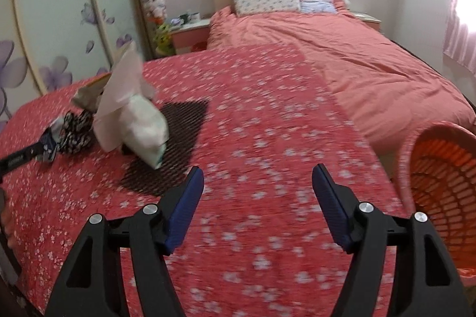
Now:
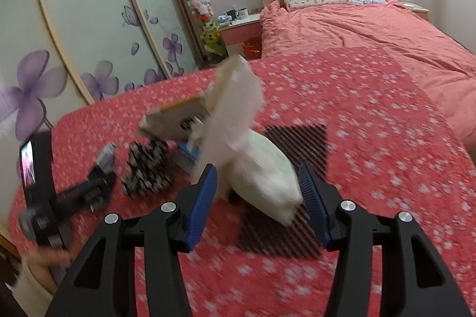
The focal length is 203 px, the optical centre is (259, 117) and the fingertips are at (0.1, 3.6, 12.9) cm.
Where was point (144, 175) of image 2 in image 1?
[73, 136]
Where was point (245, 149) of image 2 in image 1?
[127, 104]
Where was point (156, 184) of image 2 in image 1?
[80, 143]
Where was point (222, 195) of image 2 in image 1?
[119, 147]
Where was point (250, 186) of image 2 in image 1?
[128, 132]
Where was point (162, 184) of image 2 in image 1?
[83, 142]
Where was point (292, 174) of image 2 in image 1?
[163, 128]
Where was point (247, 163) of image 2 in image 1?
[127, 115]
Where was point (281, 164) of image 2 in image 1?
[156, 120]
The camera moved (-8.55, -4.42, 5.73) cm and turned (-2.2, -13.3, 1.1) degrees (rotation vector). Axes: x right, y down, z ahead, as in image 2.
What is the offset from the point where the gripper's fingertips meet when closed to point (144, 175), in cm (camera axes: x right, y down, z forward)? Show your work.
Match in image 1: (73, 136)
Lens distortion: noticeable, but triangulation still works here
Without the rotation = (73, 136) rotated by (2.2, 13.3, -1.1) degrees = (146, 128)
Parallax in y = 128 − 175 = -47 px
Pixels from centre = 128 − 117 = 11 px
Depth = (focal length × move down − pixels from centre × move ahead) ÷ parallax = (203 × (-4.42) − 11 × 5.73) ÷ (-47) = (-897.26 − 63.03) ÷ (-47) = -960.29 ÷ (-47) = 20.4 cm
Right of the camera ≈ -13.5 cm
Down from the camera ≈ 6.8 cm
Offset = (right, down, depth) − fingertips = (-13.5, 6.8, 20.4) − (0.1, 3.6, 12.9) = (-13.6, 3.2, 7.5) cm
Between the fingers? no
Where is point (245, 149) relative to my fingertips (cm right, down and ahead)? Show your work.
Match in image 1: (127, 104)
Lens distortion: too large to triangulate
Depth ≈ 14.8 cm
Right of the camera = (x − centre x) × depth ÷ focal length = (245 − 259) × 14.8 ÷ 203 = -1.0 cm
Down from the camera = (y − centre y) × depth ÷ focal length = (149 − 117) × 14.8 ÷ 203 = 2.3 cm
Offset = (right, down, depth) − fingertips = (-1.0, 2.3, 14.8) − (0.1, 3.6, 12.9) = (-1.1, -1.3, 1.9) cm
Between the fingers? no
